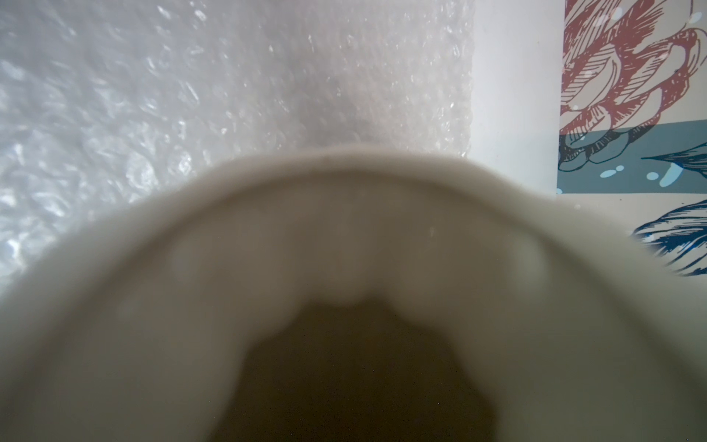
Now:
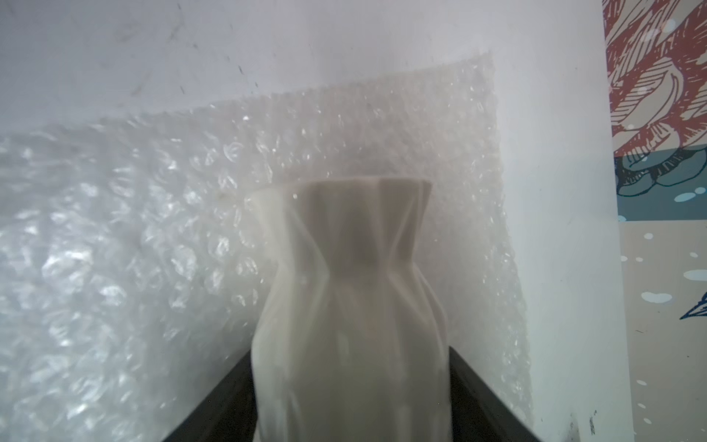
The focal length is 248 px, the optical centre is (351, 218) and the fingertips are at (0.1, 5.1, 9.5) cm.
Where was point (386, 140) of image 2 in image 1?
[356, 73]
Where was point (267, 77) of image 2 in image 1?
out of view
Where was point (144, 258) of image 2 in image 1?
[88, 162]
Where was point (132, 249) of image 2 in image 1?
[71, 149]
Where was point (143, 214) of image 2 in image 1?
[84, 111]
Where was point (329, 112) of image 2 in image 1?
[299, 30]
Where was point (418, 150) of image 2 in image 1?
[387, 89]
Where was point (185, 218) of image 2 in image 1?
[137, 123]
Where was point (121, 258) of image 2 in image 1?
[58, 158]
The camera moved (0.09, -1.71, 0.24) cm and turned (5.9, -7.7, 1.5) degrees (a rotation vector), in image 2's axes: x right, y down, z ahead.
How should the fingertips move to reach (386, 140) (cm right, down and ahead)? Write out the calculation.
In image 1: (356, 73)
Lens distortion: small, but non-square pixels can throw off triangulation
Depth ≈ 12.4 cm
Right of the camera ≈ 1.8 cm
Down from the camera ≈ -3.6 cm
Offset = (right, down, depth) − fingertips = (1.8, -3.6, 12.4) − (0.1, 5.1, 9.5) = (1.7, -8.7, 2.9) cm
Between the fingers? no
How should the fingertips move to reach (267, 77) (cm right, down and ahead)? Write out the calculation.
In image 1: out of view, so can't triangulate
Depth ≈ 9.5 cm
Right of the camera ≈ -3.2 cm
Down from the camera ≈ -5.0 cm
Offset = (right, down, depth) − fingertips = (-3.2, -5.0, 9.5) − (0.1, 5.1, 9.5) = (-3.3, -10.1, 0.0) cm
Between the fingers? no
